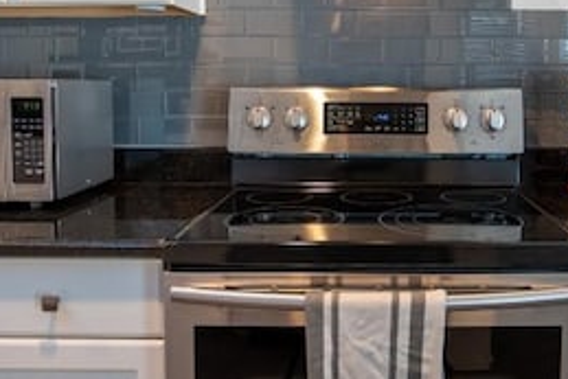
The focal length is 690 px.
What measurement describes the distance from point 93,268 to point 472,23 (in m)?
1.16

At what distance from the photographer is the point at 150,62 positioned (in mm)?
1988

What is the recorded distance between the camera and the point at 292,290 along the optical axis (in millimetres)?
1299

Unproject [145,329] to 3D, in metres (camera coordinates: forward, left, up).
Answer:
(1.42, 0.25, -0.26)

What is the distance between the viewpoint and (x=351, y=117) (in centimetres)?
181

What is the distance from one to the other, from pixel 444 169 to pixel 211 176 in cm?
65

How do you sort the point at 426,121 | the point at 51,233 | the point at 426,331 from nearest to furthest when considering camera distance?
the point at 426,331 < the point at 51,233 < the point at 426,121

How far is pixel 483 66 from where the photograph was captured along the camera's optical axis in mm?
1866

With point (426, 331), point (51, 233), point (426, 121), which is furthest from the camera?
point (426, 121)

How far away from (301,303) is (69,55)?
44.6 inches

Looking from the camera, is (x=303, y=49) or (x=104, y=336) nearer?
(x=104, y=336)

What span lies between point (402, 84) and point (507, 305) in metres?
0.83

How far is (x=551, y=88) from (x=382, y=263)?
2.97 feet

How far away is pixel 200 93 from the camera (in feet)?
6.50

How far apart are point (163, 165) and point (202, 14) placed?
1.43 ft

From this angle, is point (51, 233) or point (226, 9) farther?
point (226, 9)

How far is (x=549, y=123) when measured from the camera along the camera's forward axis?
186 centimetres

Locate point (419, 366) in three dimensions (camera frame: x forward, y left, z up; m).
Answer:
(1.26, -0.25, -0.31)

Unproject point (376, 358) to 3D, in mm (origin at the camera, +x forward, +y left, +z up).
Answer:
(1260, -170, -295)

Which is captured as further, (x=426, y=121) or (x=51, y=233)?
(x=426, y=121)

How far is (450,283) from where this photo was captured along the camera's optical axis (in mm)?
1270

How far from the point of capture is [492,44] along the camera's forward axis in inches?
73.1

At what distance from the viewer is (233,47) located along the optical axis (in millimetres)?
1948
